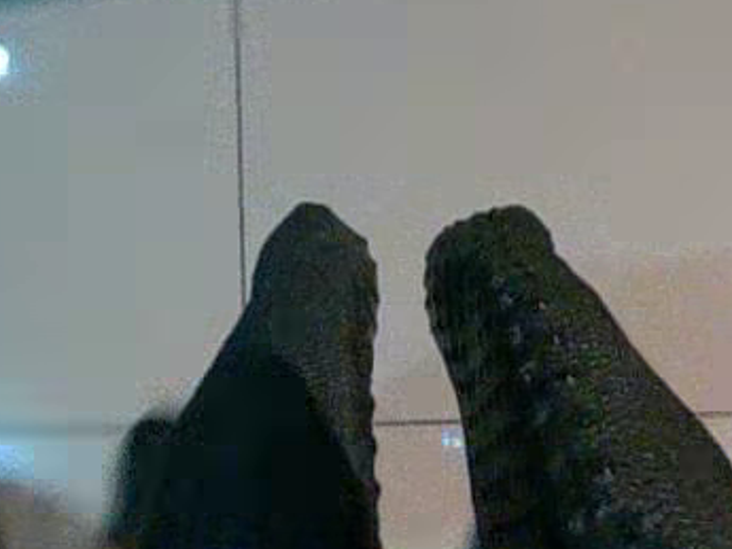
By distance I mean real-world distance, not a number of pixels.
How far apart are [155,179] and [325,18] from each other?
7.24 inches

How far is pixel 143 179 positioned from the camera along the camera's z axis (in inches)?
26.37

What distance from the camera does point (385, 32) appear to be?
2.106ft

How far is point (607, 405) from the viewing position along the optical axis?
0.216ft

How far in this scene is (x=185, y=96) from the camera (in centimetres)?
66.9

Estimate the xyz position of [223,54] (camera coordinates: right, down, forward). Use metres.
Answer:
(-0.113, -0.176, 0.665)

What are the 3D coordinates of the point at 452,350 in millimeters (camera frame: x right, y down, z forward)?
(9, 8, 90)

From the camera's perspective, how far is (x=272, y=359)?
2.73 inches

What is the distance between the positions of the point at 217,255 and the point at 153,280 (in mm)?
55

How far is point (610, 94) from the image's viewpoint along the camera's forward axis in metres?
0.614

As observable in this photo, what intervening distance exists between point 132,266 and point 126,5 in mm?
217

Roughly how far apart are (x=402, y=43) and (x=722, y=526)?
610mm

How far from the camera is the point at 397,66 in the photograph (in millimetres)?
638

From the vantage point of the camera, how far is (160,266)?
2.167ft

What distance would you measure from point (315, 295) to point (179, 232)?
1.962 feet

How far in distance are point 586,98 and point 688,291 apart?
0.502ft

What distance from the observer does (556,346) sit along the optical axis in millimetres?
70

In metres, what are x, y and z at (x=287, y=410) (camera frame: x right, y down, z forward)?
(-0.006, 0.010, 0.065)
